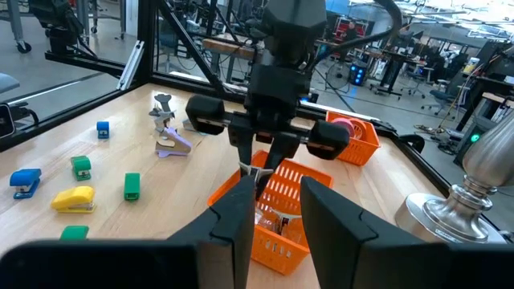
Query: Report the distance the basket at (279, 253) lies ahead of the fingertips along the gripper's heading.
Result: The basket at (279, 253) is 10 centimeters ahead.
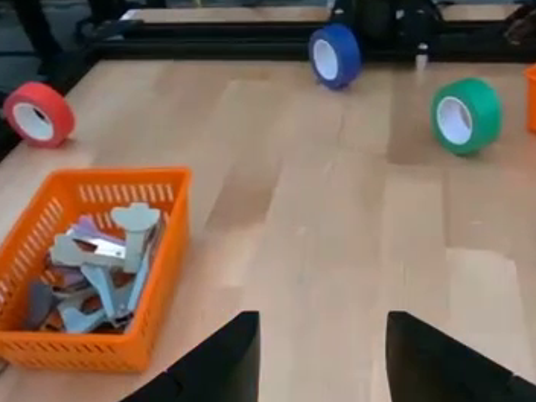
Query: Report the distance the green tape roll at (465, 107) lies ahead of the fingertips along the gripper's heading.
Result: The green tape roll at (465, 107) is 33 centimeters ahead.
